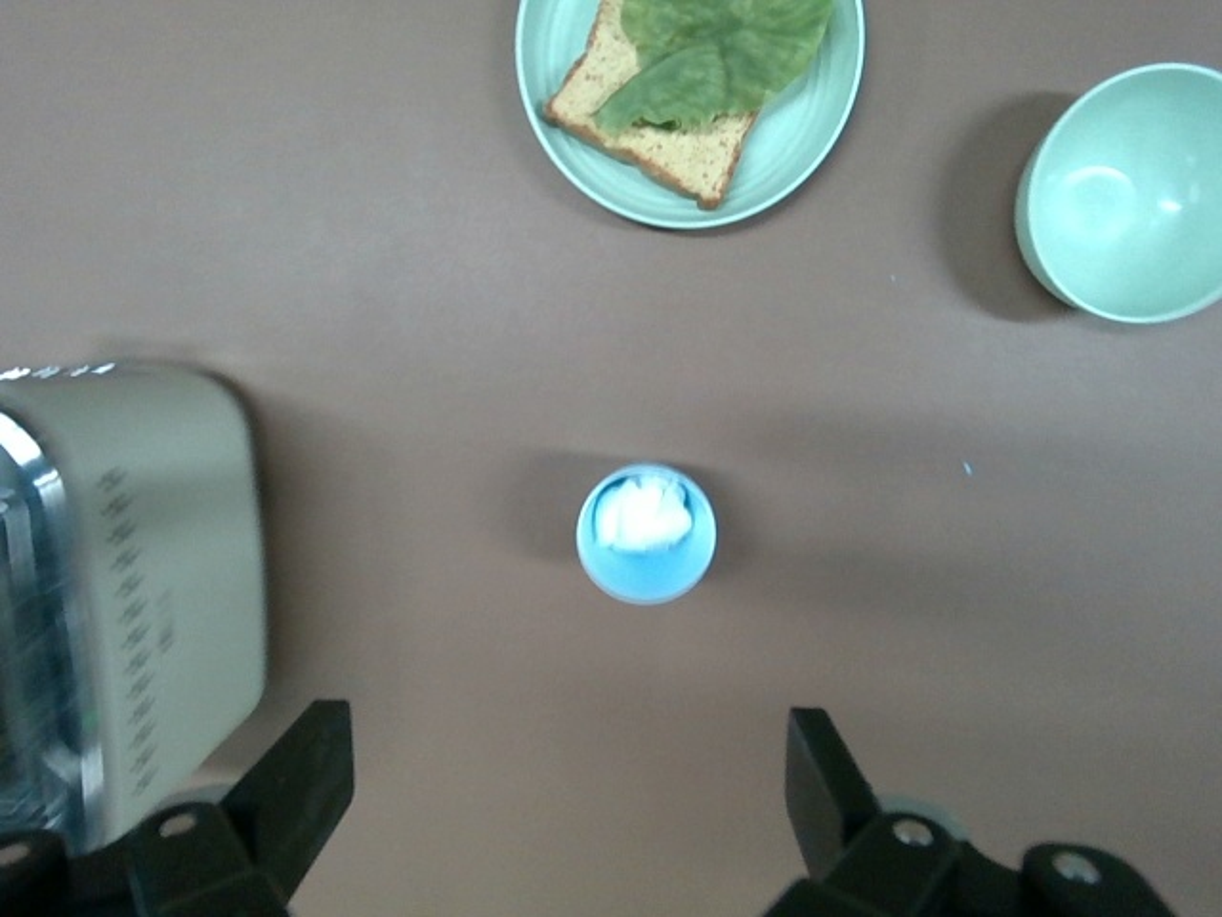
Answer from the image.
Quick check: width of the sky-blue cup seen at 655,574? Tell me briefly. For the sky-blue cup seen at 655,574, the width is 0.083 meters.
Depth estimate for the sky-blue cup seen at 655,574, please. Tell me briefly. The sky-blue cup seen at 655,574 sits 0.452 meters from the camera.
